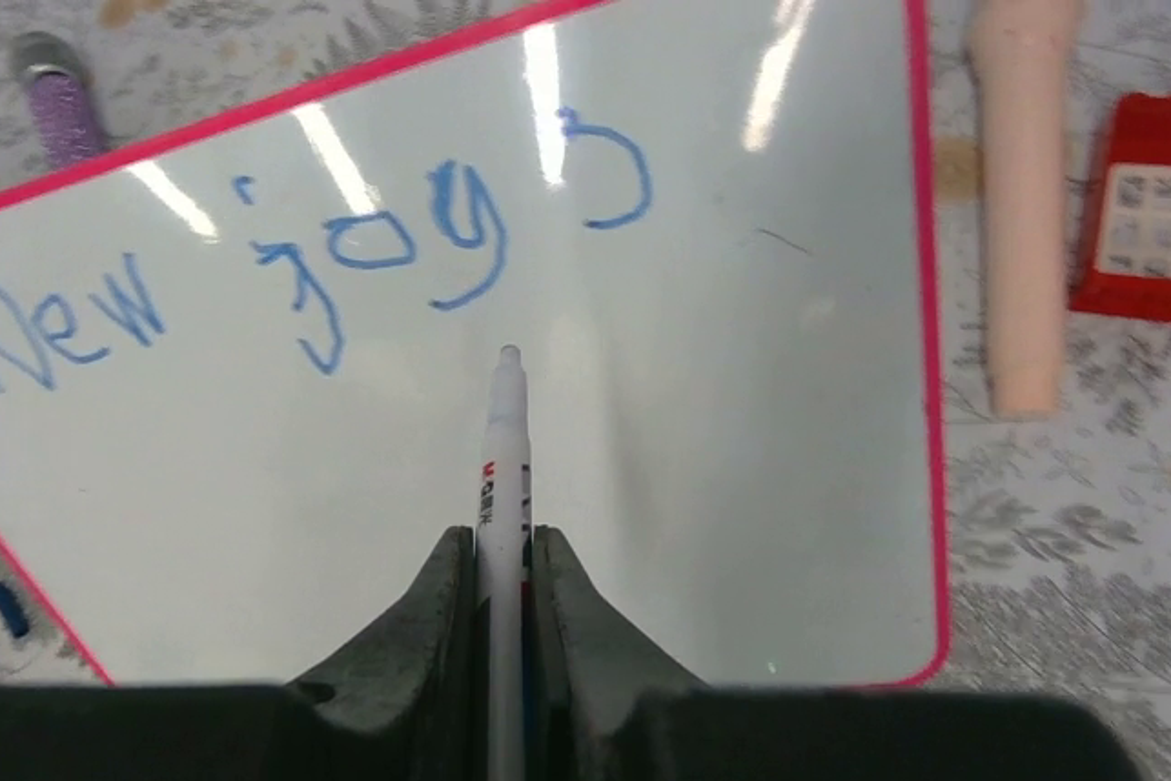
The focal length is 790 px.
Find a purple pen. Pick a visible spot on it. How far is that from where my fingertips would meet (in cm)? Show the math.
Where the fingertips would meet: pixel (503, 543), depth ≈ 14.9 cm
Purple pen: pixel (48, 68), depth ≈ 59.9 cm
Forward = object depth − fingertip depth = 59.9 − 14.9 = 45.0 cm
Right of the fingertips ≈ -35.3 cm
Down from the fingertips ≈ -30.9 cm
Straight-line distance = √(forward² + right² + down²) = √(45.0² + (-35.3)² + (-30.9)²) = 65.0 cm
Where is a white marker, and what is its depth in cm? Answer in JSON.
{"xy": [503, 532], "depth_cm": 12.8}
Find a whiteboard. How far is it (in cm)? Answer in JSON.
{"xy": [605, 186], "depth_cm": 23.7}
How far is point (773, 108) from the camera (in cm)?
21.7
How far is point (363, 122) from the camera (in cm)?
23.7
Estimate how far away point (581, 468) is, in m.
0.300
